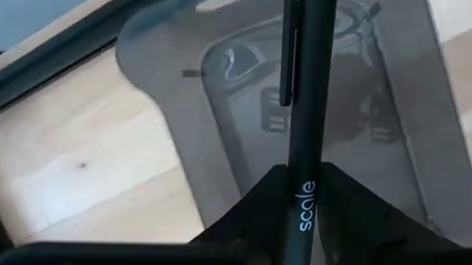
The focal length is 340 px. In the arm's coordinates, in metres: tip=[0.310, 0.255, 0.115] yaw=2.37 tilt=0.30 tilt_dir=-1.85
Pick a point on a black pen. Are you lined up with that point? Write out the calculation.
Black pen: pixel (305, 68)
Spot straight below the gripper: (301, 181)
Error right in the picture: about 0.001 m
Error up in the picture: about 0.036 m
Picture right, in the arm's axes = (cos(yaw), sin(yaw)) = (cos(2.37), sin(2.37)) = (-0.717, 0.697)
Picture up, in the arm's axes = (-sin(yaw), cos(yaw)) = (-0.697, -0.717)
Move = error right * picture right + error up * picture up = 0.001 * (-0.717, 0.697) + 0.036 * (-0.697, -0.717) = (-0.026, -0.025) m
Target = tip + move = (0.310, 0.255) + (-0.026, -0.025) = (0.284, 0.230) m
Distance to move = sqrt((-0.026)^2 + (-0.025)^2) = 0.036 m
Lined up (within 0.02 m)? 0.036 >= 0.02, so no
